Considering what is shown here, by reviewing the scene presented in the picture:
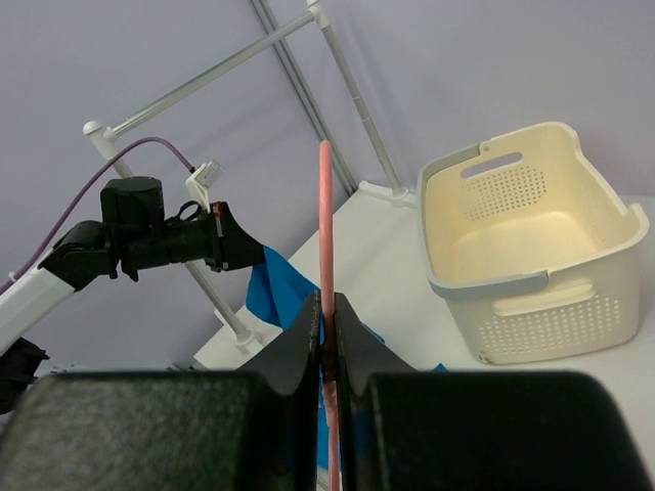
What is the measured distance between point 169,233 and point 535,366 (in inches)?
21.72

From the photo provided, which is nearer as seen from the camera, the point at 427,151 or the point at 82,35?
the point at 82,35

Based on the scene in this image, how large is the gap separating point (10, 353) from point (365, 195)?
0.91 metres

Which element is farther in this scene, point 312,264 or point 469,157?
point 312,264

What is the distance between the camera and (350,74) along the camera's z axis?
0.90 m

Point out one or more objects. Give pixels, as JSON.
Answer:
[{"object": "hanger", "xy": [325, 215]}]

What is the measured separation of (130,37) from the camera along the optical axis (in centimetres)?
82.5

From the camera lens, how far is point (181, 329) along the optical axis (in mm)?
1001

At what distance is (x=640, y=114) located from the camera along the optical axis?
648 millimetres

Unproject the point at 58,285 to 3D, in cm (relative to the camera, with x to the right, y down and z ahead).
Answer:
(-34.2, 4.5, 49.7)

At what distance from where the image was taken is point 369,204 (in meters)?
1.17

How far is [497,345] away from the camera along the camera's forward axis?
1.869ft

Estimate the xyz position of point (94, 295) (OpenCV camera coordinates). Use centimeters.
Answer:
(-51.1, 9.7, 85.7)

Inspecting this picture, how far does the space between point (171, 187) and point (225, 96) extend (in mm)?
263

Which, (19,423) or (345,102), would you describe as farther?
(345,102)

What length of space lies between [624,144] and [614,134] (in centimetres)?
2.6

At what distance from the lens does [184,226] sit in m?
0.54

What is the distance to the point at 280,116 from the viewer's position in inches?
43.00
